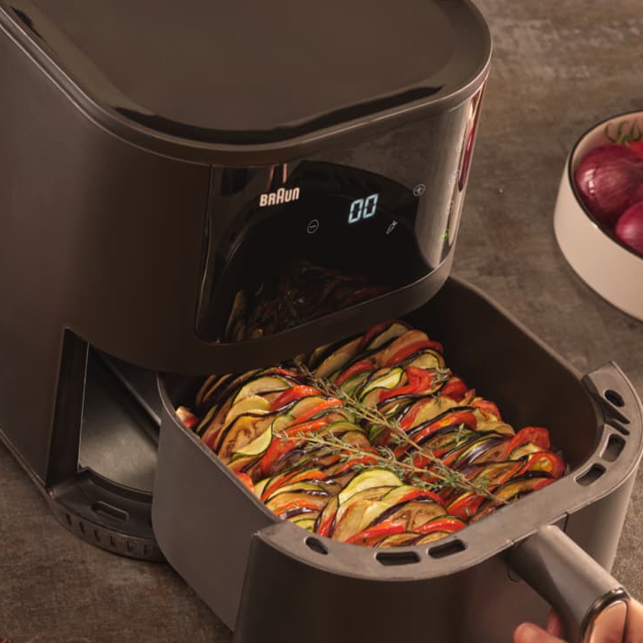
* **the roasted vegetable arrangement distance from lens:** 4.1 feet.
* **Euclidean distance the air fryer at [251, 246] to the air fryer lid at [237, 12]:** 0.5 feet.
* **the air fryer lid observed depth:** 4.0 feet.
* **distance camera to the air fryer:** 3.9 feet.
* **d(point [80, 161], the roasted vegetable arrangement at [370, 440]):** 0.8 feet.
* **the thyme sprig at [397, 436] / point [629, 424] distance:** 0.4 feet.
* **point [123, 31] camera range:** 3.9 feet.
